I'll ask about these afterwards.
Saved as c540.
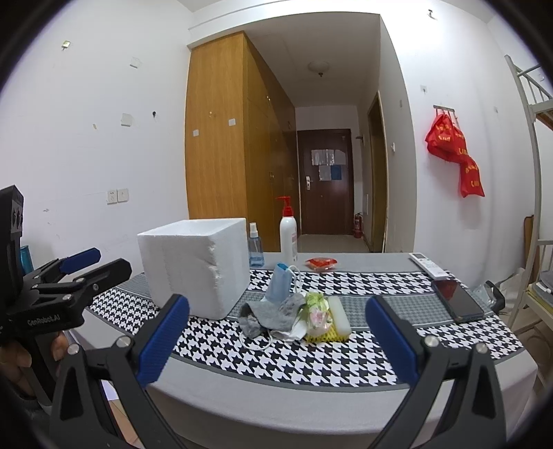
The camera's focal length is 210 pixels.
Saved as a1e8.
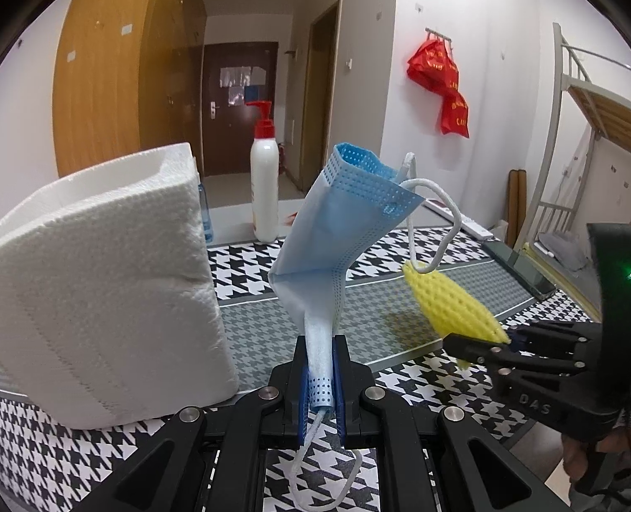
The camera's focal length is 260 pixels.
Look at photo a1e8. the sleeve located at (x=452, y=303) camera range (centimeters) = 18
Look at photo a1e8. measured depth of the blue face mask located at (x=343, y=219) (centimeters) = 10
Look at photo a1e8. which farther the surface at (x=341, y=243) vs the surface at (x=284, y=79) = surface at (x=284, y=79)
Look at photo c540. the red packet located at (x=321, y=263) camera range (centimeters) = 56
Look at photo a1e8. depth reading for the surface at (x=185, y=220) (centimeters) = 9
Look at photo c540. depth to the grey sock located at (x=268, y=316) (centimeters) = 33
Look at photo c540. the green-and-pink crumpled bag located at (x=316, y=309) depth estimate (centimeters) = 30
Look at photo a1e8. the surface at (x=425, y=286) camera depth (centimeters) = 21
